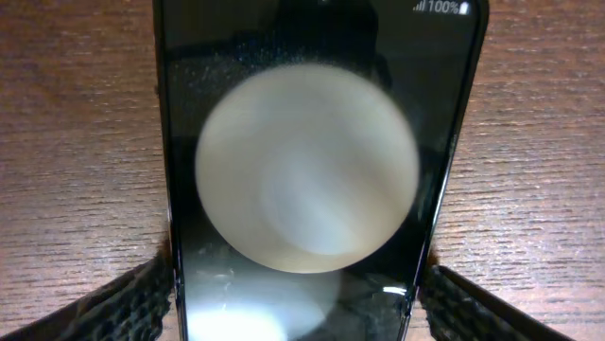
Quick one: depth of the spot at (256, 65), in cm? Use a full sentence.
Measured from the camera, the spot at (256, 65) is 7.4 cm away.
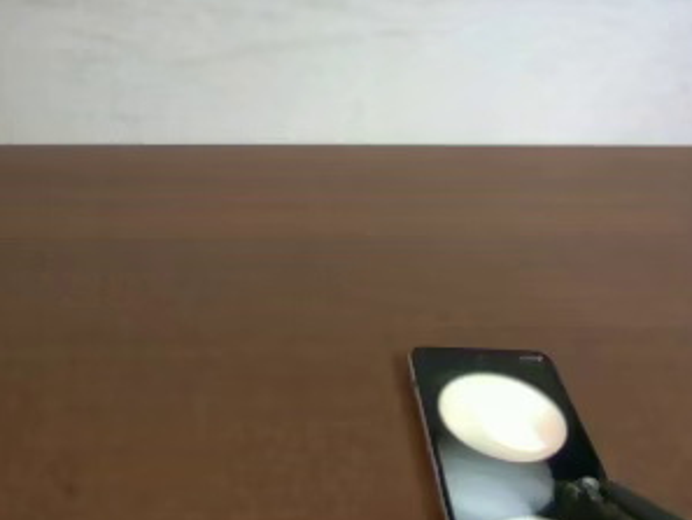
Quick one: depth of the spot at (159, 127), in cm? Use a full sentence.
Measured from the camera, the spot at (159, 127) is 59.5 cm away.
